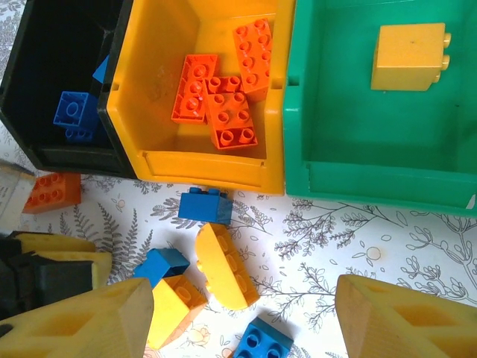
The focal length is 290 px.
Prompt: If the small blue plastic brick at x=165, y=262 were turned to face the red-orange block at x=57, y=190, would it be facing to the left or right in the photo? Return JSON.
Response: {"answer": "left"}

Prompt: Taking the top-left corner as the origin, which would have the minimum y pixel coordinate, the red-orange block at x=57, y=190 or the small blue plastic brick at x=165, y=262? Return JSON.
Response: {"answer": "the red-orange block"}

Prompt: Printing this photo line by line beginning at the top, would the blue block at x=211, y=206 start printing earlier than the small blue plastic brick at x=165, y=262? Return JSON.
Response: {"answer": "yes"}

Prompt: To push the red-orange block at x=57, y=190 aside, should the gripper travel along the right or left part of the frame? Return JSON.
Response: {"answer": "left"}

